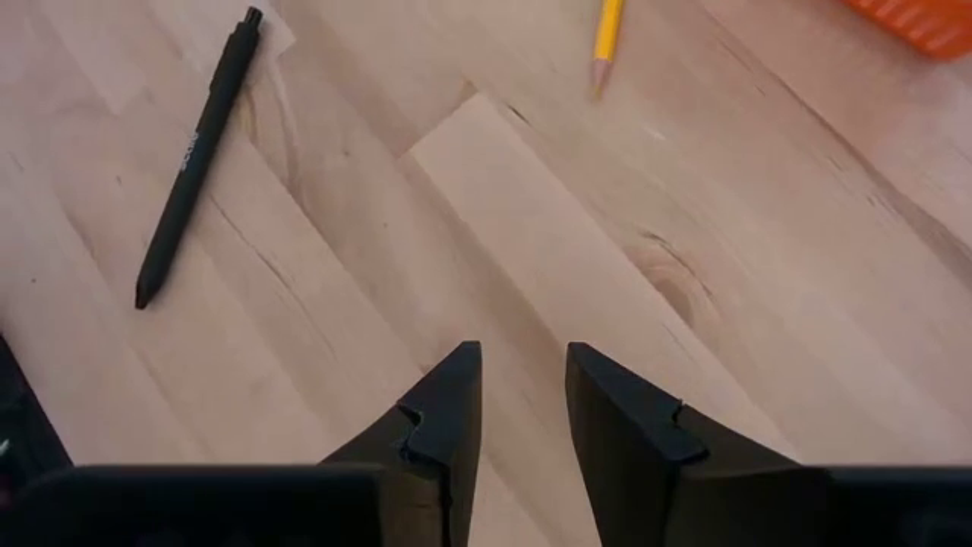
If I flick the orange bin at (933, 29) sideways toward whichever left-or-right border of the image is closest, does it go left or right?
right
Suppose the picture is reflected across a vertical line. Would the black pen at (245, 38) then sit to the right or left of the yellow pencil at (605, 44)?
right
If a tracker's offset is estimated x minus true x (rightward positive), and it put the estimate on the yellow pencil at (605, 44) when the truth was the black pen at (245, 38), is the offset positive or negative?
positive
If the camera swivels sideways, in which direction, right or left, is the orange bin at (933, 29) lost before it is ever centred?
left
